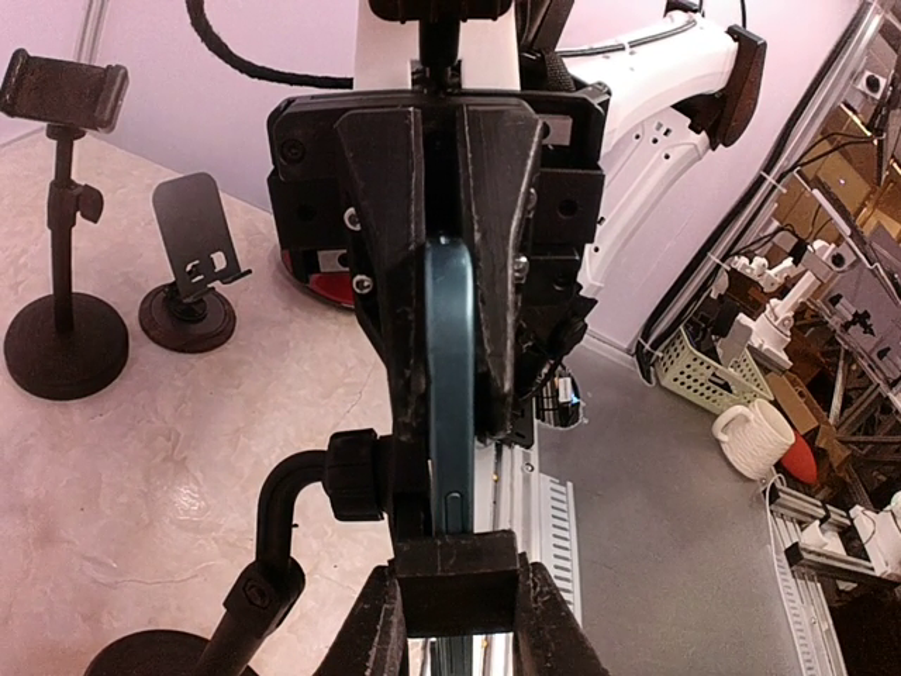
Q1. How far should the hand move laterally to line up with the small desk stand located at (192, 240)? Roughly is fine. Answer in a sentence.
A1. I need to move sideways to line up with the small desk stand located at (192, 240), and the move is 0.21 meters left.

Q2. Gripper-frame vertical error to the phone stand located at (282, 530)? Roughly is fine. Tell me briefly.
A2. Go 0.02 meters down.

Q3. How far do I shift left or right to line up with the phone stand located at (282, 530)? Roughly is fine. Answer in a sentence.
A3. I need to move sideways to line up with the phone stand located at (282, 530), and the move is 0.05 meters left.

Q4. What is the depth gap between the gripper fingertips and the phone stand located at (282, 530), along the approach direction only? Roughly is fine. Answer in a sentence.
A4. Only counting the approach direction, the phone stand located at (282, 530) is forward of the fingertip plane by 0.03 meters.

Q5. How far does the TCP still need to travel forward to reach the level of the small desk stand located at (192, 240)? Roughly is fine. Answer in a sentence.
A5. The axial distance from the jaws to the small desk stand located at (192, 240) is 0.30 meters.

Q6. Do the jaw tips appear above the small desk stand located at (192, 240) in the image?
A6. No.

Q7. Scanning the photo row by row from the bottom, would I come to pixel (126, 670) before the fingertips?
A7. Yes.

